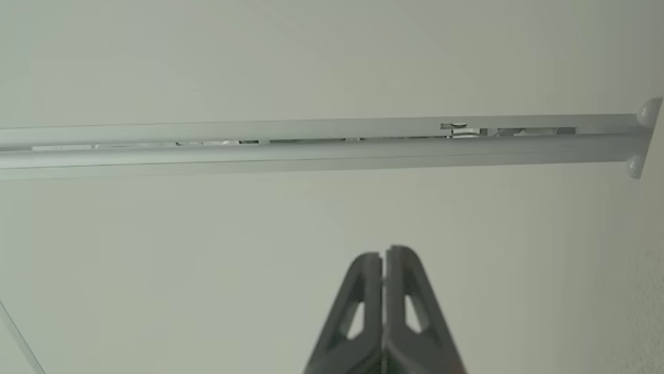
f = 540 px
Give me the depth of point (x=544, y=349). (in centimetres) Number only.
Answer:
88.4
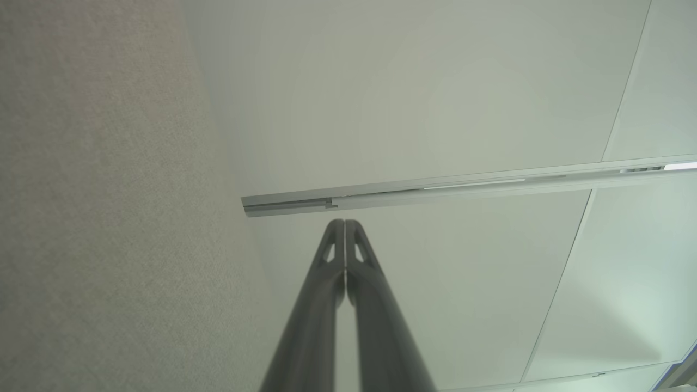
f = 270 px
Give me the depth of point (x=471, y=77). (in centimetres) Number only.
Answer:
59.4
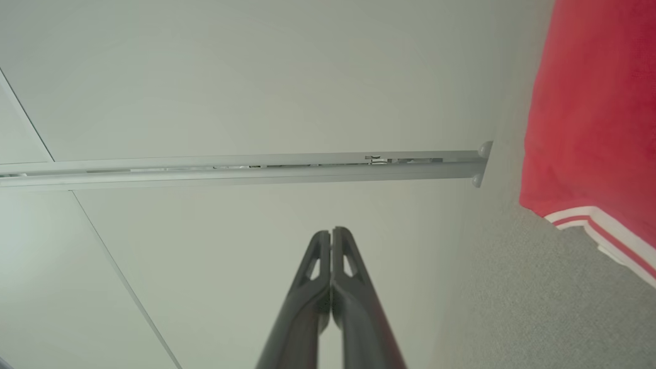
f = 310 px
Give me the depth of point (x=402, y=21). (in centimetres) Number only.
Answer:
56.2
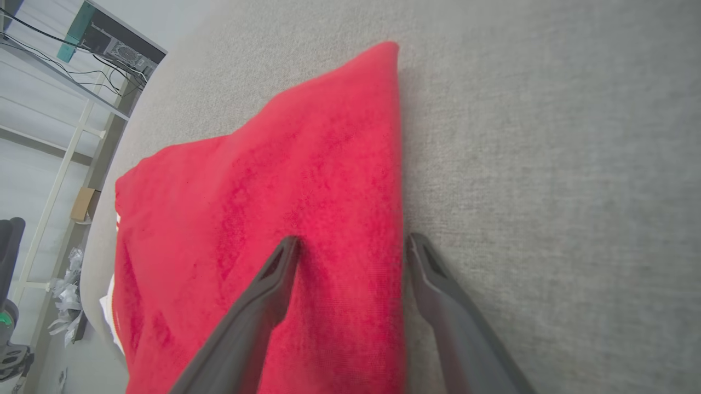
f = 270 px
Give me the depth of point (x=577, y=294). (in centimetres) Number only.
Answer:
6.6
